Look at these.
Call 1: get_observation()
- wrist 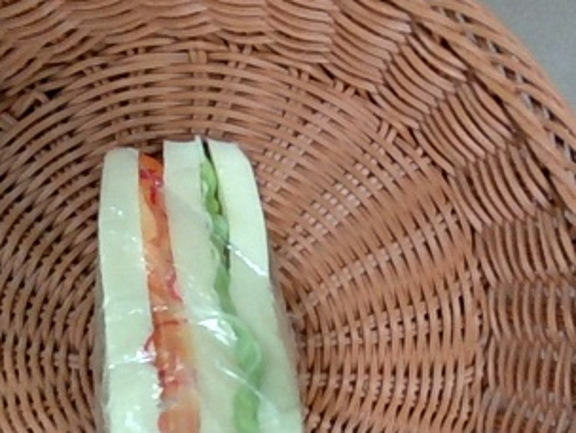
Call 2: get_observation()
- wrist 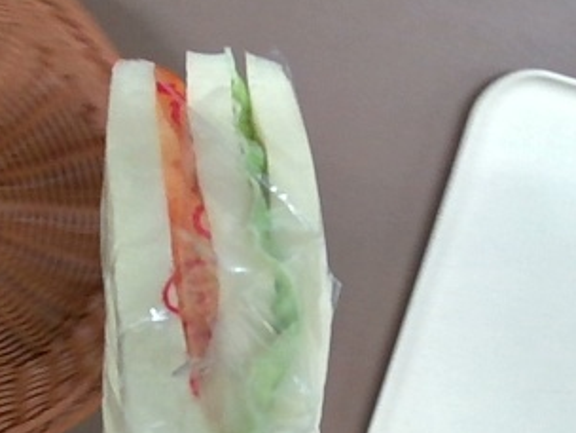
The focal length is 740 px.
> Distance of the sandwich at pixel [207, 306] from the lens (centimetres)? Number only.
15.8
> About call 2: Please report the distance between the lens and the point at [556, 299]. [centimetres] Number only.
43.3
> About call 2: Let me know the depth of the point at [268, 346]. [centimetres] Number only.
15.5
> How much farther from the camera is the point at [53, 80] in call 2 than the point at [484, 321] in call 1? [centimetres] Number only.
13.7
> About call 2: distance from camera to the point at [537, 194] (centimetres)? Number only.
41.8
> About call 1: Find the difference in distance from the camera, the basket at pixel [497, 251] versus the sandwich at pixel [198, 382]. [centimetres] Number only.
6.7
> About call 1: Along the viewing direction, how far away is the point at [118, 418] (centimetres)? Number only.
18.4
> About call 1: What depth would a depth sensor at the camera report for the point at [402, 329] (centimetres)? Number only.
26.7
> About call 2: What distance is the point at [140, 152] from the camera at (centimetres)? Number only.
18.1
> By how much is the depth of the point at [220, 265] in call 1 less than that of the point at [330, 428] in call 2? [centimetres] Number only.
24.7
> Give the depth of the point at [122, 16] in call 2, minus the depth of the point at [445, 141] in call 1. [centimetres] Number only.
16.1
